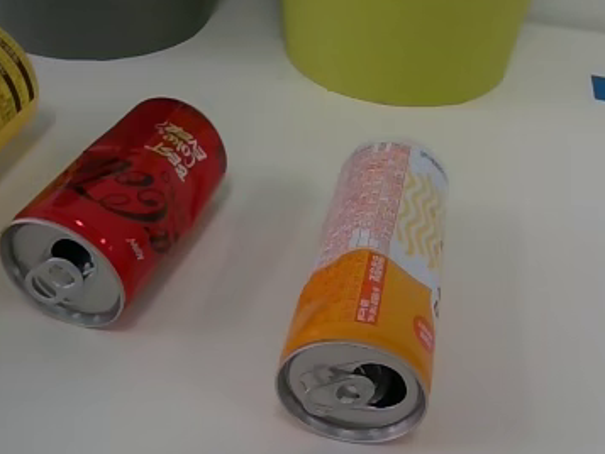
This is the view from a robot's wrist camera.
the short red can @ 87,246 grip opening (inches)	2.0
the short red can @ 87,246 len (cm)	11.1
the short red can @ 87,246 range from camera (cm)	24.1
